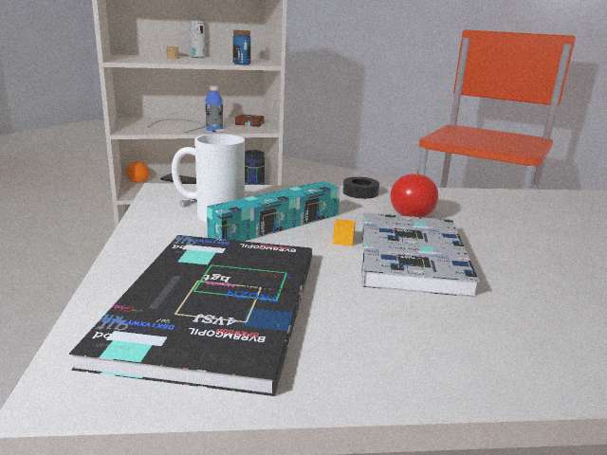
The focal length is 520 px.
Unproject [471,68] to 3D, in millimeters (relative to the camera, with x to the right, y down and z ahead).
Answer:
(700, -661, 2142)

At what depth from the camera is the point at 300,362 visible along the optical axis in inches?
17.05

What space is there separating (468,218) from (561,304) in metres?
0.247

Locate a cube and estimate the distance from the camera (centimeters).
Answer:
(343, 232), 65.2 centimeters

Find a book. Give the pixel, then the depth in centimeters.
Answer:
(415,256), 59.1 centimeters

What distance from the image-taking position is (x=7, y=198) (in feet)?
8.078

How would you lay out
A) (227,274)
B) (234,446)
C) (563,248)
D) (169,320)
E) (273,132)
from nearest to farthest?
(234,446), (169,320), (227,274), (563,248), (273,132)

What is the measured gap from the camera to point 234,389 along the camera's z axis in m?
0.397

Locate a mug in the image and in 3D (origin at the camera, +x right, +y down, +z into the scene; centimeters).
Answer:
[213, 171], at (-11.8, -7.4, 67.8)

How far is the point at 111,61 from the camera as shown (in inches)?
65.95

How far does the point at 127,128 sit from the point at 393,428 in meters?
1.676

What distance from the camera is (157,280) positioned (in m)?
0.519

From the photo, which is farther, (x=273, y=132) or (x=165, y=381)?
(x=273, y=132)

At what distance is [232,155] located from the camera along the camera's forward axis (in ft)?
2.222

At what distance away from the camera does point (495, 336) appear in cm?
48.2

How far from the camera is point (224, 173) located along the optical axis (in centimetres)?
68.1

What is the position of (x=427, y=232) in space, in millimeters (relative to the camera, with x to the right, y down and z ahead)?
(158, 7, 658)

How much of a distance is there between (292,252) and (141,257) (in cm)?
17.6

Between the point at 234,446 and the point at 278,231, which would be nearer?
the point at 234,446

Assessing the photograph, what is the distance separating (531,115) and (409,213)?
2196 mm
